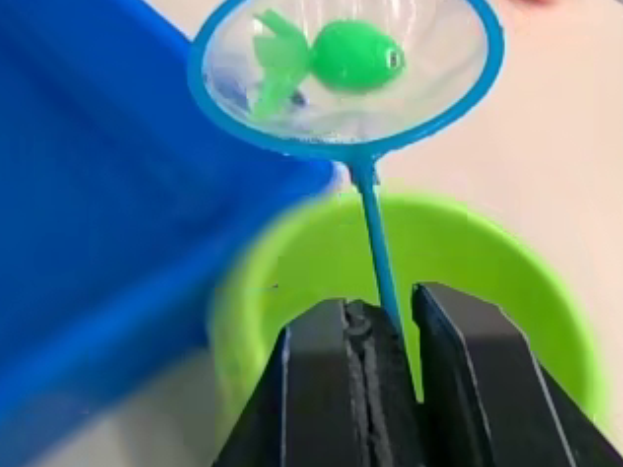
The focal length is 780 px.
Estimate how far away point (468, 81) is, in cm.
17.4
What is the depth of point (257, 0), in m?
0.188
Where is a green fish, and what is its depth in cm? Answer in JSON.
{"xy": [351, 58], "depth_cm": 18.1}
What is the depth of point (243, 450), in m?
0.066
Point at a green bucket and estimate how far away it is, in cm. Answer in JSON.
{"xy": [474, 265], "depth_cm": 26.7}
